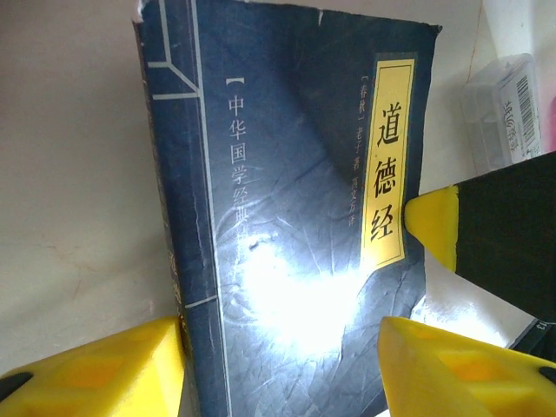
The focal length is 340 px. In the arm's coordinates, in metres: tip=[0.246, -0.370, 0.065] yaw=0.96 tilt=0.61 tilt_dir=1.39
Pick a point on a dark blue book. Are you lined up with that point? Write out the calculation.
Dark blue book: at (287, 109)
Spot straight below the gripper: (256, 311)
Error right in the image ≈ 0.011 m
Error up in the image ≈ 0.060 m
Image right, in the arm's axes = (cos(yaw), sin(yaw)) = (cos(0.96), sin(0.96)) = (0.574, 0.819)
Image up, in the arm's axes = (-sin(yaw), cos(yaw)) = (-0.819, 0.574)
Move = error right × image right + error up × image up = 0.011 × (0.574, 0.819) + 0.060 × (-0.819, 0.574) = (-0.043, 0.043) m
New position = tip + move = (0.246, -0.370) + (-0.043, 0.043) = (0.203, -0.327) m
Distance to move = √((-0.043)² + 0.043²) = 0.061 m
Lined up (within 0.02 m)? 0.061 ≥ 0.02, so no
